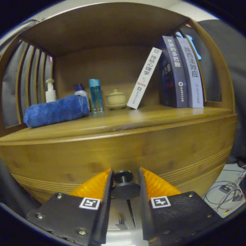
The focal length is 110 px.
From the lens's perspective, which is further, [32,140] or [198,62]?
[198,62]

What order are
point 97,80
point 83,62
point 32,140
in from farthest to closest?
1. point 83,62
2. point 97,80
3. point 32,140

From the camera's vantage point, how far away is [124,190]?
0.105 m

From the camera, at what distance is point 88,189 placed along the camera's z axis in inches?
3.42

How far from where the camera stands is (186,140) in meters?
0.141

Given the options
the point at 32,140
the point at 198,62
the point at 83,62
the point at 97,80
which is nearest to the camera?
the point at 32,140

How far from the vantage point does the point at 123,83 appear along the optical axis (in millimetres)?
468

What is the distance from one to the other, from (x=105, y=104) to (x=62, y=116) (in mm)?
237

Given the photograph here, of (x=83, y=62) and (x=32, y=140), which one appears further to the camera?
(x=83, y=62)

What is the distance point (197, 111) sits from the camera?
0.186m

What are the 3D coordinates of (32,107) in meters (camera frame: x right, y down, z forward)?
(-0.225, -0.047, 0.206)

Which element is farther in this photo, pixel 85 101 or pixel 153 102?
pixel 153 102

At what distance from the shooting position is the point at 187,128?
0.141 m

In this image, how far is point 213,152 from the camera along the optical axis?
0.152 meters

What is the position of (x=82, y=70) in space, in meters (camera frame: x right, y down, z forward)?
(-0.185, -0.279, 0.437)

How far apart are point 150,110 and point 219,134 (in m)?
0.166

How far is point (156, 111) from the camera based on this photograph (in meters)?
0.243

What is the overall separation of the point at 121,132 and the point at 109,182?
69 mm

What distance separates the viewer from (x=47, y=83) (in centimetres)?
34.8

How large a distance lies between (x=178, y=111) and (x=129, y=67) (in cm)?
38.2

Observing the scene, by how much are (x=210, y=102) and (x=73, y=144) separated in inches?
13.47

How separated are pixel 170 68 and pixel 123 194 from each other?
0.338 meters

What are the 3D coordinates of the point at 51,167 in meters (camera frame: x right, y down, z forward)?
(-0.109, 0.074, 0.131)
